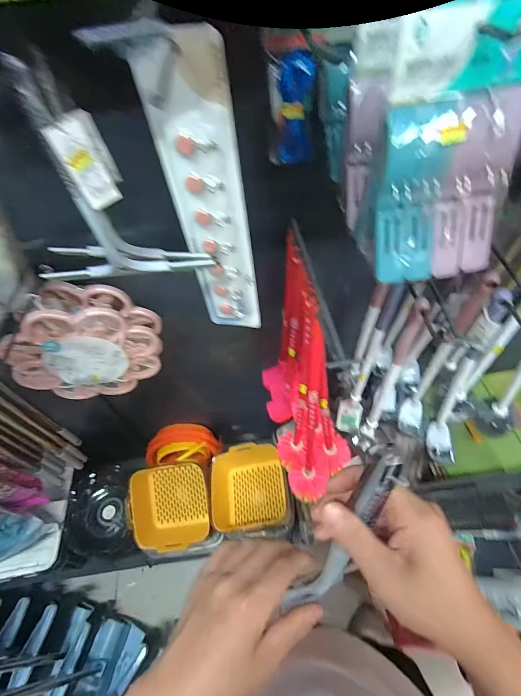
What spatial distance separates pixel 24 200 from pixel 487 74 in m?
0.601

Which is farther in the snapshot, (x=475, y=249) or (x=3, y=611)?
(x=3, y=611)

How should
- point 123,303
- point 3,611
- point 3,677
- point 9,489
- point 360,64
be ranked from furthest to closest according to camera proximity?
1. point 3,611
2. point 3,677
3. point 9,489
4. point 123,303
5. point 360,64

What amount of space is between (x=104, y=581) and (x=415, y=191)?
1.646 metres

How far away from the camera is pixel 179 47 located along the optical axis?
0.971 ft

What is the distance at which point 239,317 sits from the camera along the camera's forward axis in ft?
1.871

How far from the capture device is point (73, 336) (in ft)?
2.033

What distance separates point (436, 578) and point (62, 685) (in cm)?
131.0

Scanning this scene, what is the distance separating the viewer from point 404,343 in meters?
0.550

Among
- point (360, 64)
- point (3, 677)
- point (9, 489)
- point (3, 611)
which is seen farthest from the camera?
point (3, 611)

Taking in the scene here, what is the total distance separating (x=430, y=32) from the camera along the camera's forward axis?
0.229 metres

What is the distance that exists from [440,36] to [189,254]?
1.157 feet

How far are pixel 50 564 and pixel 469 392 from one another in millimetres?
1308

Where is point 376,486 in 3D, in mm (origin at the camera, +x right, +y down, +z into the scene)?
(85, 102, 244)

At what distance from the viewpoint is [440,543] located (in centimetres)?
23.9

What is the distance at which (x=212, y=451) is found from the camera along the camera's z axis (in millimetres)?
1261

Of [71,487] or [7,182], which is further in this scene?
[71,487]

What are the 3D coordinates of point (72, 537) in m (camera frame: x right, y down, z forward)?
(-0.627, 0.631, 1.109)

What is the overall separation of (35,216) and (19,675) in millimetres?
1330

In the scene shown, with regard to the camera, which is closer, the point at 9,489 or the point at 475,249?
the point at 475,249

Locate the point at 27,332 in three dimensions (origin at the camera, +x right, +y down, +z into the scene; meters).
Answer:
(-0.412, -0.027, 0.587)

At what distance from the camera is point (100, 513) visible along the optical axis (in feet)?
3.643

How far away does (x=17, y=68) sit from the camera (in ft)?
0.892
